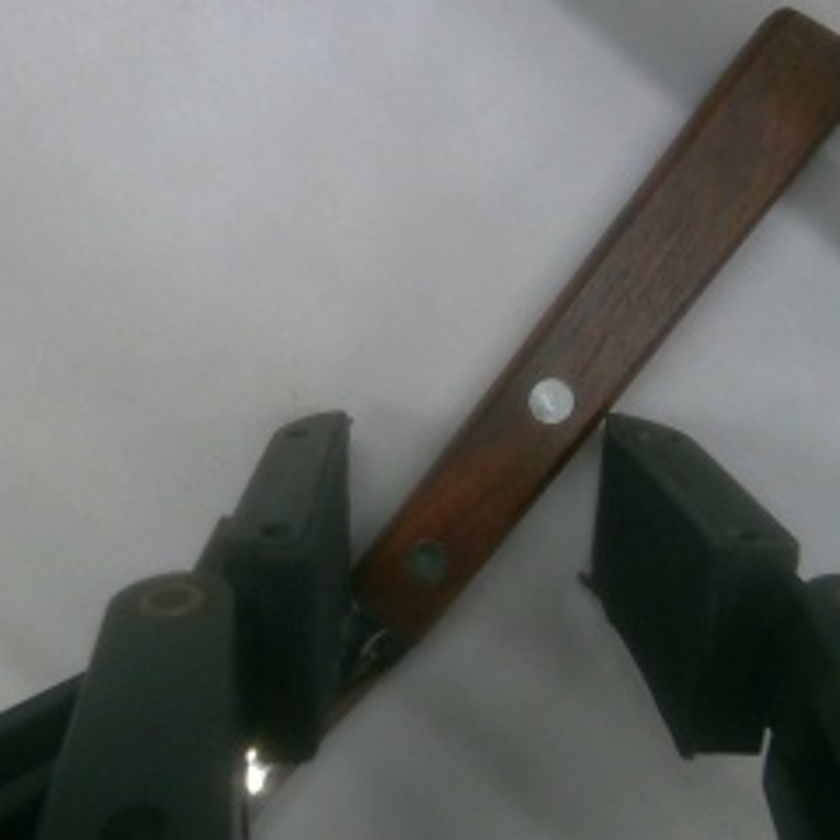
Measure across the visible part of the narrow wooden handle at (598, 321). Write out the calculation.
Real size ≈ 1.4 cm
Edges: (565, 294), (647, 360)
Apparent size = sqrt((647 - 565)^2 + (360 - 294)^2) = 105 px
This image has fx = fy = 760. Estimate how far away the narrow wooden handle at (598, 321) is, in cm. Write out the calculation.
Distance from the camera = focal length * real size / apparent size = 760 * 1.4 / 105 = 10.1 cm
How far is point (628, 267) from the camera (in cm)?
9.9
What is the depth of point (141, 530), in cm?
11.2
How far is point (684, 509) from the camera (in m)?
0.07
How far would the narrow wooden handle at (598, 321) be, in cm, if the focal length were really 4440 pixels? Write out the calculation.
Distance from the camera = focal length * real size / apparent size = 4440 * 1.4 / 105 = 59.2 cm
